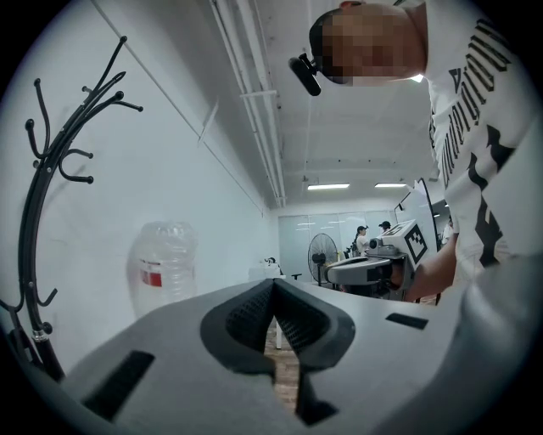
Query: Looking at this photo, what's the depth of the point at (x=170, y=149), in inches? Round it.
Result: 26 inches
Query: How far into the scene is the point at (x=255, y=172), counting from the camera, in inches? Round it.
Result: 111 inches
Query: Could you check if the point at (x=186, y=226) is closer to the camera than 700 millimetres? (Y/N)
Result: Y
